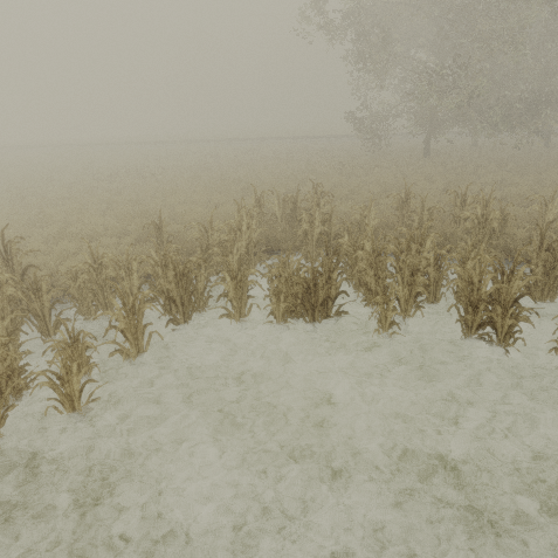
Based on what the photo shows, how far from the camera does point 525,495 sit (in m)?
4.59

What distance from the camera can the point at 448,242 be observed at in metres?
10.1

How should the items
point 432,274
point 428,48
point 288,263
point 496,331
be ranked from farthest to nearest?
point 428,48 > point 288,263 > point 432,274 > point 496,331

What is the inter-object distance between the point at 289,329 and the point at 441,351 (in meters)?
2.91

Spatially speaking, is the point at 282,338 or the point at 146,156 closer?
the point at 282,338

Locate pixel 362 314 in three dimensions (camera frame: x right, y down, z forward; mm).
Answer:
(1868, 752, 8272)

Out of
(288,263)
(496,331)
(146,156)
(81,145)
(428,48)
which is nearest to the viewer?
(496,331)

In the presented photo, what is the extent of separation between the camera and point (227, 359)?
7234mm

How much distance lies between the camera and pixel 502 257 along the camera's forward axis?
30.3ft

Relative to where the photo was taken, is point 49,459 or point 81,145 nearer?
point 49,459

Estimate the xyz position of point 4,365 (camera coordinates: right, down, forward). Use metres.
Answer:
(-3.95, 1.22, 5.77)

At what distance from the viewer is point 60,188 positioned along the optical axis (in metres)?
18.1

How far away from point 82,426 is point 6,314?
2.51 meters

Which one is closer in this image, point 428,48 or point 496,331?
point 496,331

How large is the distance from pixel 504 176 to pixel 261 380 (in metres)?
16.5

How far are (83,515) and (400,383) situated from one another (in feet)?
15.8

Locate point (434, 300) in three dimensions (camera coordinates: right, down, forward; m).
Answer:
(3.34, 0.43, 7.83)

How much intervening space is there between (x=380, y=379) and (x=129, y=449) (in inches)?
160

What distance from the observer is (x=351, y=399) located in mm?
6258

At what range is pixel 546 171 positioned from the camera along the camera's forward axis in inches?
671

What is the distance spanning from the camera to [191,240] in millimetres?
10841

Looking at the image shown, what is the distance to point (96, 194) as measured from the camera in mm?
17099
